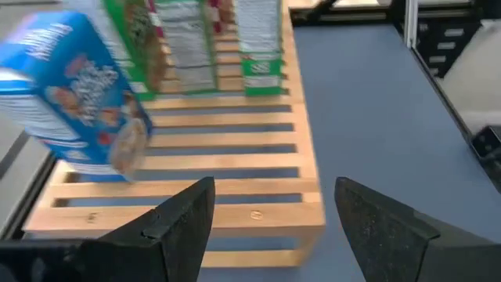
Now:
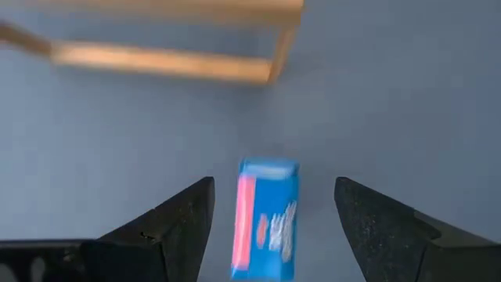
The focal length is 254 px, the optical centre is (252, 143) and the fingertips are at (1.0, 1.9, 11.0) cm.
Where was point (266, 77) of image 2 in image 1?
[293, 262]
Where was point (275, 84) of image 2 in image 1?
[301, 267]
